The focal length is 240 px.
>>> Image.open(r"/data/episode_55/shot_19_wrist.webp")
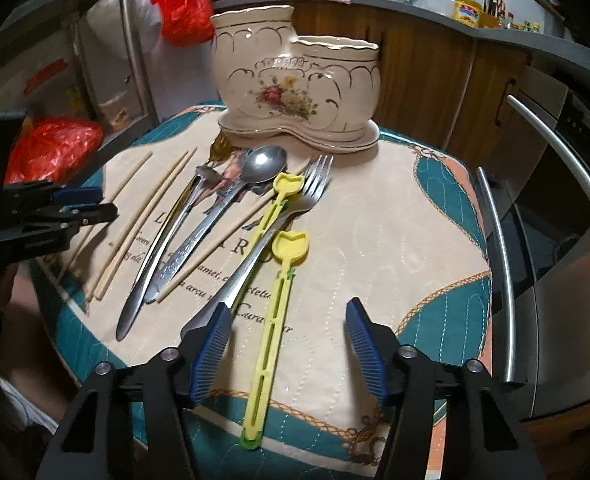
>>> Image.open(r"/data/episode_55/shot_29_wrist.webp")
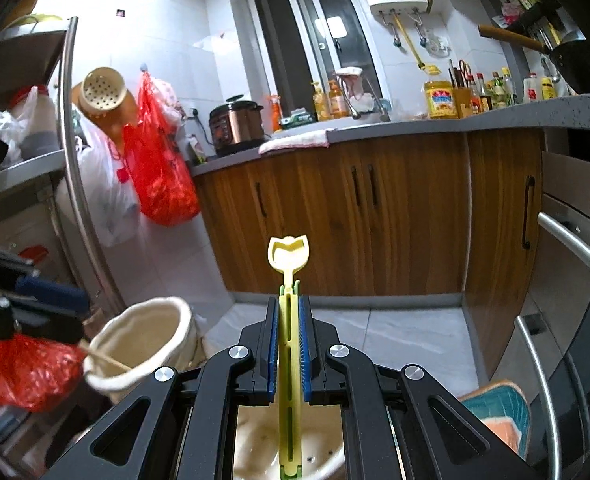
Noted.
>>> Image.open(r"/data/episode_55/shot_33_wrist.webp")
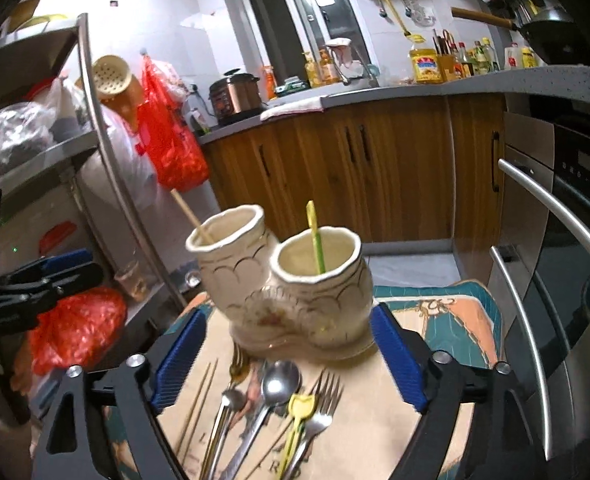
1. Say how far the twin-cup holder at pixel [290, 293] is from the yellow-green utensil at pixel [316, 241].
2.4 inches
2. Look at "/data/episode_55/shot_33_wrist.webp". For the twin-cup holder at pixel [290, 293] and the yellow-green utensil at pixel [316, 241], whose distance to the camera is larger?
The yellow-green utensil
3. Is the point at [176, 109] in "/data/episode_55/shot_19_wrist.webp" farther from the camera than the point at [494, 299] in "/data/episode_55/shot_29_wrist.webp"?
Yep
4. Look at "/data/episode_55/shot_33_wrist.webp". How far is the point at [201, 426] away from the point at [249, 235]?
8.3 inches
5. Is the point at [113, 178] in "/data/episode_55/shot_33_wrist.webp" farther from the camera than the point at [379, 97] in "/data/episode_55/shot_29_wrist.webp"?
Nope
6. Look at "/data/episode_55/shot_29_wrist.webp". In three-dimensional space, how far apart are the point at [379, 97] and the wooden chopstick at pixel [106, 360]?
63.0 inches
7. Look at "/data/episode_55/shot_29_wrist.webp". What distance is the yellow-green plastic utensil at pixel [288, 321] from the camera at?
4.5 inches
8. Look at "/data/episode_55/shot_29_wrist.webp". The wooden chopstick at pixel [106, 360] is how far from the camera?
4.1 inches
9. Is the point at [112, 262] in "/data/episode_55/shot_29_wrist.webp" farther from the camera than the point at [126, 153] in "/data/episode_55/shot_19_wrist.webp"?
Yep
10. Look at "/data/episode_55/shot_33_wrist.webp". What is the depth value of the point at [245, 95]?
43.0 inches
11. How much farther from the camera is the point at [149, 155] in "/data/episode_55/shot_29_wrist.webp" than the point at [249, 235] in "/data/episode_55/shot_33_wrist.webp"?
20.7 inches
